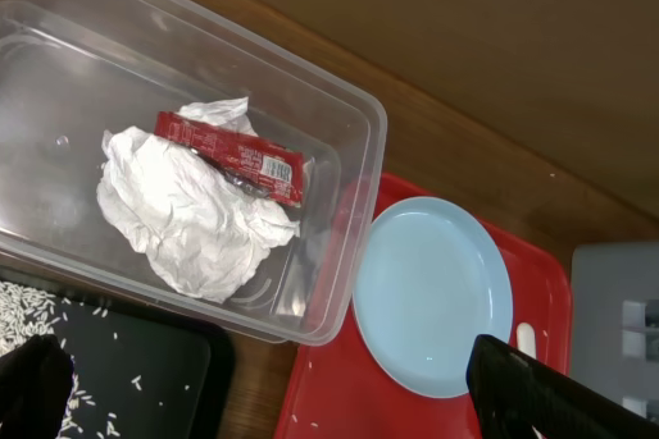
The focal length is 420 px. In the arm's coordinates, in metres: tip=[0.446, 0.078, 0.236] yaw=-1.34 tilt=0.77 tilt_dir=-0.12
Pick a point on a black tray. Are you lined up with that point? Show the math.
Black tray: at (171, 348)
Going straight down, the gripper lands at: (165, 329)
Gap right in the picture ≈ 0.005 m
Gap up in the picture ≈ -0.014 m
Picture right, in the arm's axes = (cos(yaw), sin(yaw)) = (cos(-1.34), sin(-1.34)) = (0.229, -0.973)
Picture up, in the arm's axes = (-sin(yaw), cos(yaw)) = (0.973, 0.229)
Move = gap right × picture right + gap up × picture up = 0.005 × (0.229, -0.973) + (-0.014) × (0.973, 0.229) = (-0.012, -0.008) m
Goal = tip + move = (0.446, 0.078) + (-0.012, -0.008) = (0.434, 0.070) m
Length of the move = √((-0.012)² + (-0.008)²) = 0.014 m
Lined up (within 0.02 m)? 0.014 < 0.02, so yes
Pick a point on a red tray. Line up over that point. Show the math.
Red tray: at (348, 402)
Going straight down, the gripper lands at: (165, 329)
Gap right in the picture ≈ 0.157 m
Gap up in the picture ≈ -0.059 m
Picture right, in the arm's axes = (cos(yaw), sin(yaw)) = (cos(-1.34), sin(-1.34)) = (0.229, -0.973)
Picture up, in the arm's axes = (-sin(yaw), cos(yaw)) = (0.973, 0.229)
Move = gap right × picture right + gap up × picture up = 0.157 × (0.229, -0.973) + (-0.059) × (0.973, 0.229) = (-0.021, -0.166) m
Goal = tip + move = (0.446, 0.078) + (-0.021, -0.166) = (0.425, -0.088) m
Length of the move = √((-0.021)² + (-0.166)²) = 0.167 m
Lined up to begin with (within 0.02 m)? 0.167 ≥ 0.02, so no
